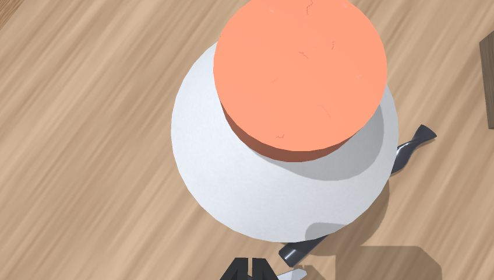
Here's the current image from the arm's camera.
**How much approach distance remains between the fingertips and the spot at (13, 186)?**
104 mm.

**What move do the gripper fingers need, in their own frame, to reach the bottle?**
Right 7 mm, then up 51 mm, then back 28 mm.

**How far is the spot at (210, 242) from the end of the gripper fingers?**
103 mm.

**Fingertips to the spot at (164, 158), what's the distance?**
120 mm.

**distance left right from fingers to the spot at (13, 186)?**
Left 127 mm.

